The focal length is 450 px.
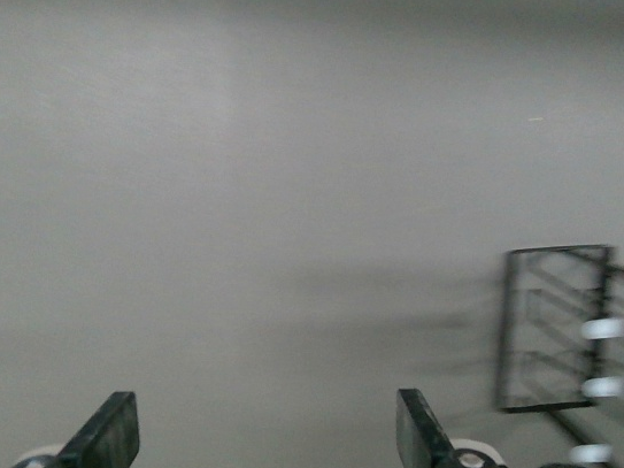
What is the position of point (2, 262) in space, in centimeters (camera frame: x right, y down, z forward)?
(-37.8, 3.5, 52.5)

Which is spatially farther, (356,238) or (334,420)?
(334,420)

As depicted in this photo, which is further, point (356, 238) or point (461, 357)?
point (461, 357)

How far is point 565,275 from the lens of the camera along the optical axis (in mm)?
591

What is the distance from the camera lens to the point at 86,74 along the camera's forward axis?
19.74 inches

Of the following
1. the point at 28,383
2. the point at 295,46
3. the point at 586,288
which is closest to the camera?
the point at 295,46

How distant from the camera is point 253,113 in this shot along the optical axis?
524 millimetres

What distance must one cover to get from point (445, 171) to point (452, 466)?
1.603ft

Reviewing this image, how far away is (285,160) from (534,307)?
380 millimetres

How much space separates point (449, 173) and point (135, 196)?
38.3cm

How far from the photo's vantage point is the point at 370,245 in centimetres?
56.1

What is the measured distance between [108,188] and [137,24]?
0.614ft

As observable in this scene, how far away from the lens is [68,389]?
55.7 centimetres

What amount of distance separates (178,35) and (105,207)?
0.712 feet

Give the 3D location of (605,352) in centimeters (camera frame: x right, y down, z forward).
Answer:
(40.1, 16.3, 61.3)

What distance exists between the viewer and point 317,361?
0.580m

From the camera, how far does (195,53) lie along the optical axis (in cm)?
50.9

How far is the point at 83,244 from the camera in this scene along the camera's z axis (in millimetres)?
530

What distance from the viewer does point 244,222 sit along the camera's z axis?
21.38 inches

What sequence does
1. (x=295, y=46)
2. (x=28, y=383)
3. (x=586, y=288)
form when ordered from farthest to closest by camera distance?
(x=586, y=288), (x=28, y=383), (x=295, y=46)

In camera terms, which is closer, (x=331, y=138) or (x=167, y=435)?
(x=331, y=138)

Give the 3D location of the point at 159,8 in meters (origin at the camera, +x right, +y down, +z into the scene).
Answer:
(-0.171, -0.252, 0.498)

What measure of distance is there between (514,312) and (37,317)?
2.016 feet
